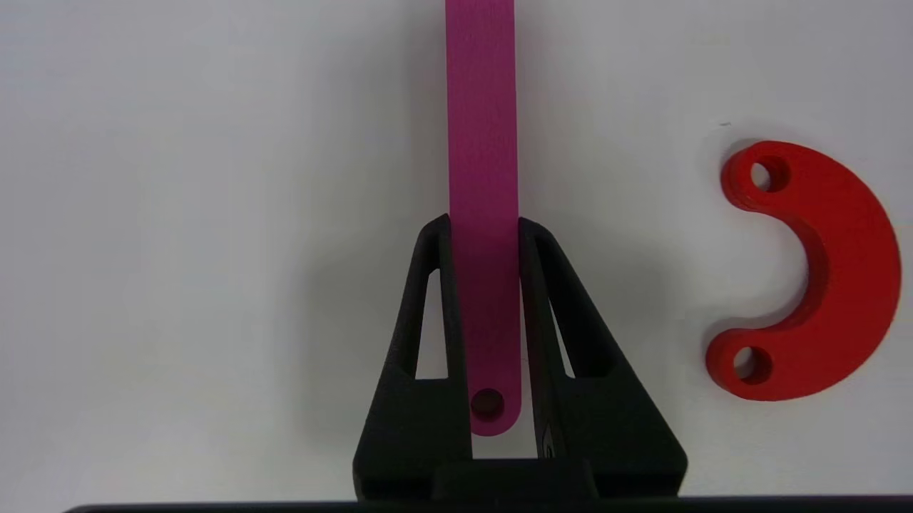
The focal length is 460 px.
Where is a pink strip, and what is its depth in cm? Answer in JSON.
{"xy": [482, 128], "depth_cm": 10.8}
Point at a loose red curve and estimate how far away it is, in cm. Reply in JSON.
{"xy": [821, 274], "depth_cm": 12.3}
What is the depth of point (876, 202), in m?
0.12
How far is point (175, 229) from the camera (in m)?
0.14
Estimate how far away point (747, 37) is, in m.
0.13
